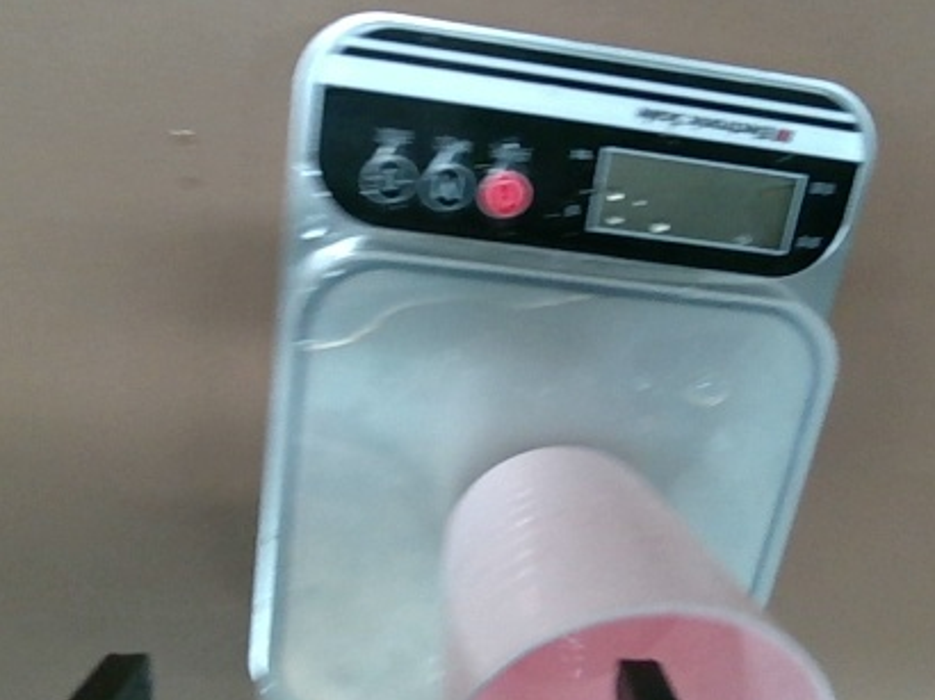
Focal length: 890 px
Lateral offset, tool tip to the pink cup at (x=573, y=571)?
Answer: Right: 3.7 centimetres.
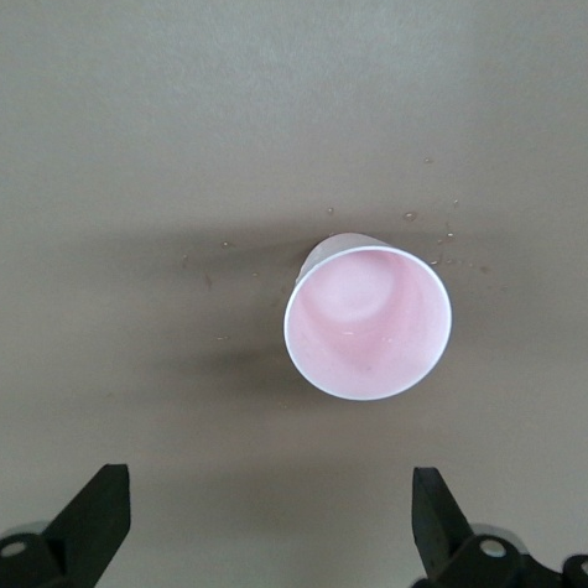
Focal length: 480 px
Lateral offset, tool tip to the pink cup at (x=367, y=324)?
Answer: Right: 4.9 centimetres.
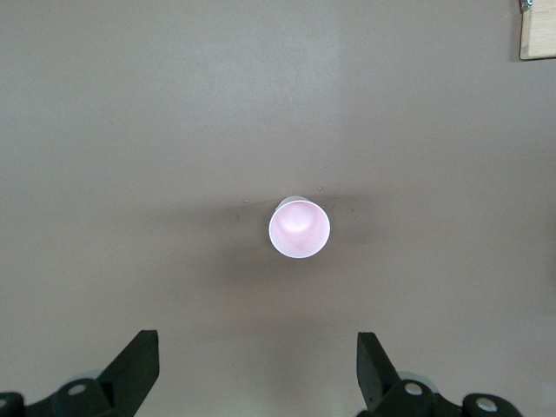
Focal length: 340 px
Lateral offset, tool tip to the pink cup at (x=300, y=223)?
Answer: Right: 3.9 centimetres.
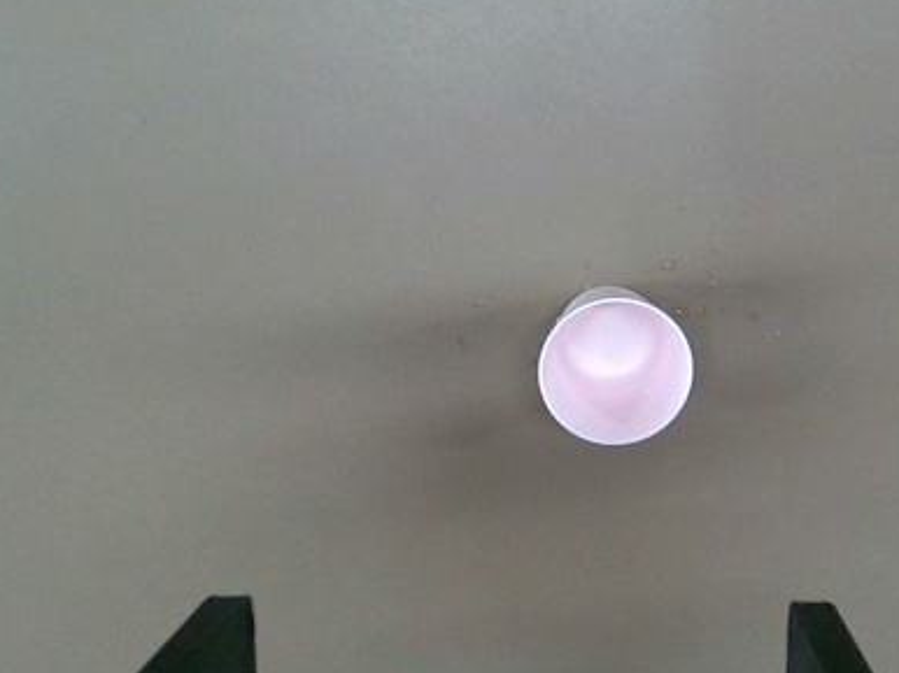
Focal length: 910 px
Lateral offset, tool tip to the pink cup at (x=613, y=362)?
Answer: Right: 2.8 centimetres.
